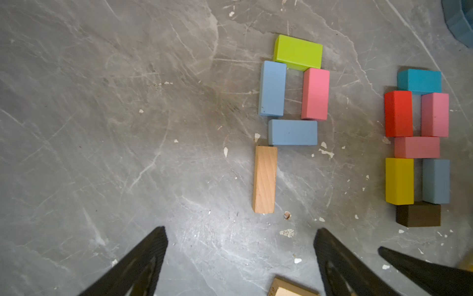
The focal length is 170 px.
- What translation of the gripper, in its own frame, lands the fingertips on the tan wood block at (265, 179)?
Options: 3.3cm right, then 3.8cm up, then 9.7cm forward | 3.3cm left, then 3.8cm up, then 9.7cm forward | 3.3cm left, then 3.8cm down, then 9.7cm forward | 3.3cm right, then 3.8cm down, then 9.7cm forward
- 3.3cm right, then 3.8cm down, then 9.7cm forward
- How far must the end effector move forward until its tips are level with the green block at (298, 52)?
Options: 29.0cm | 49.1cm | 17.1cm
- 17.1cm
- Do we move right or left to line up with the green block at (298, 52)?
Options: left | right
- right
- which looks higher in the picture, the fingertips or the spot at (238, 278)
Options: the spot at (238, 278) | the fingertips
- the fingertips
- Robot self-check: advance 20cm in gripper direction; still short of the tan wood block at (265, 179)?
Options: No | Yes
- No
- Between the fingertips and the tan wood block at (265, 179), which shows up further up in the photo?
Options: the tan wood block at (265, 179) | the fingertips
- the tan wood block at (265, 179)
